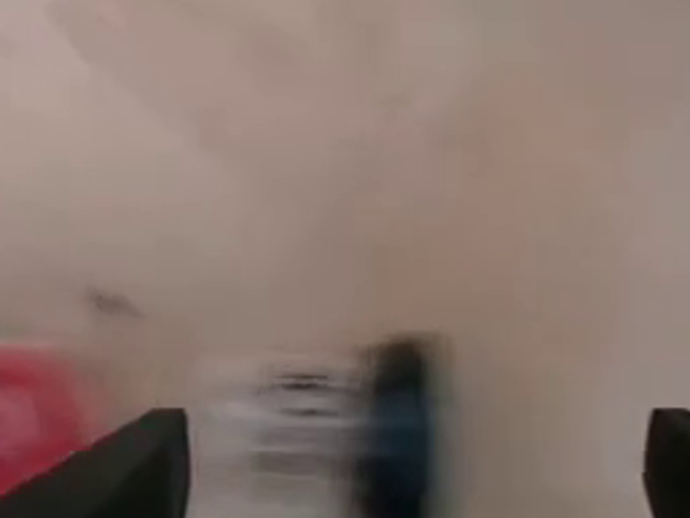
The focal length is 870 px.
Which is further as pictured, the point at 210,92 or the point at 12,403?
the point at 210,92

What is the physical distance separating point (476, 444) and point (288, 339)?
42mm

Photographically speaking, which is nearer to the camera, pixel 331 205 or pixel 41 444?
pixel 41 444

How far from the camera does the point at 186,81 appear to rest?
0.167 meters

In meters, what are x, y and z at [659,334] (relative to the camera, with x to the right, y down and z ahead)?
(0.062, 0.015, 0.171)

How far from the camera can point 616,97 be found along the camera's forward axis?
0.171 metres

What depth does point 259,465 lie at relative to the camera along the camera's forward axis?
0.167 metres

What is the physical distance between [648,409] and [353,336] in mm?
60

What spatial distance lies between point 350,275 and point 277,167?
0.025m

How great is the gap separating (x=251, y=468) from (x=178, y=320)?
3.2 cm

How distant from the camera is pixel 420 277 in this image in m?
0.169

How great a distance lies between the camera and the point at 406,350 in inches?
6.59

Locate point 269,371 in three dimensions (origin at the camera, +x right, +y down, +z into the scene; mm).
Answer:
(-15, 22, 167)

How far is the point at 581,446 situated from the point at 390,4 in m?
0.094

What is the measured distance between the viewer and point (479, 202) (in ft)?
0.557

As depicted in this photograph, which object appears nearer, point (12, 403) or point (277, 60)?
point (12, 403)

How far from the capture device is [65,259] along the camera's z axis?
165mm

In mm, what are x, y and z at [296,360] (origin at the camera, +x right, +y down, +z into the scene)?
(-9, 20, 167)

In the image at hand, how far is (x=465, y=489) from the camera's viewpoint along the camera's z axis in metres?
0.169

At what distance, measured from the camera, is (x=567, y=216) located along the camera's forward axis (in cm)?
17.0
